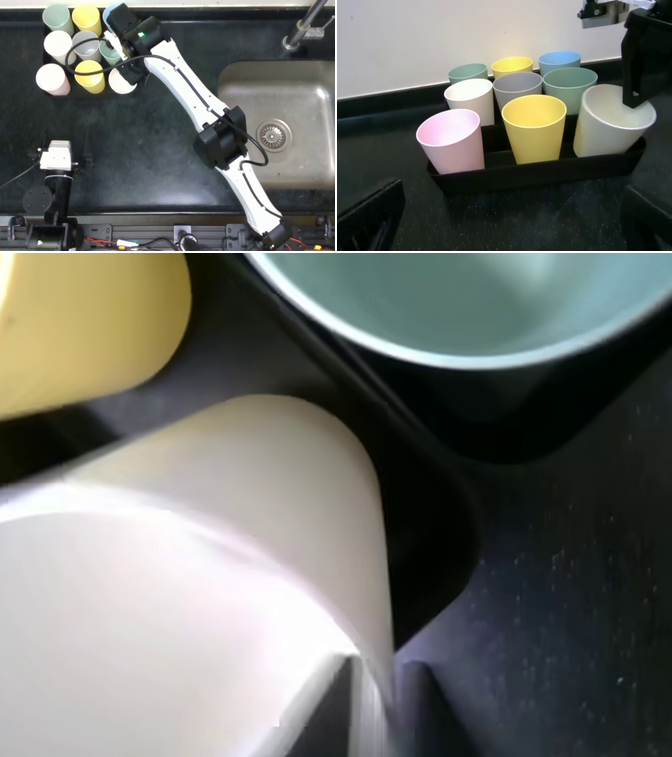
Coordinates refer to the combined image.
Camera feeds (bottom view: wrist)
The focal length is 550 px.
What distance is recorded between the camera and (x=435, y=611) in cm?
19.2

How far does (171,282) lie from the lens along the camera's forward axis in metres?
0.163

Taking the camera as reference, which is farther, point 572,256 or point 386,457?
point 386,457

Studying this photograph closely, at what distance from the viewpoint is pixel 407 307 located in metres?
0.168

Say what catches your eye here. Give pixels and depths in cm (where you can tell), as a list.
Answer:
- cream cup [136,606]
- green cup [472,270]: 16.5 cm

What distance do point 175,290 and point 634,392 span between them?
144 millimetres

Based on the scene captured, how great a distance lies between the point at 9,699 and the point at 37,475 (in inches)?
4.48

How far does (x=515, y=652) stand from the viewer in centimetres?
19.2

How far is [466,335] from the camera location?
167 millimetres

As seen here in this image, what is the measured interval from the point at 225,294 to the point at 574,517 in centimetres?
13.5

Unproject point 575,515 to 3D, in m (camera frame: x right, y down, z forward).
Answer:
(0.080, 0.004, 0.177)

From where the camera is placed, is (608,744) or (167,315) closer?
(167,315)

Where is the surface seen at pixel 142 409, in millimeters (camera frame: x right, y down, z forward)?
(-64, -32, 192)

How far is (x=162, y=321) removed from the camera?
16.1 cm

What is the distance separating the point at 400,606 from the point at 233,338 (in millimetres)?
107

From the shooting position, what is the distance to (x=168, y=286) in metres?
0.159

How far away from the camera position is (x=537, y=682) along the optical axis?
19.3 cm
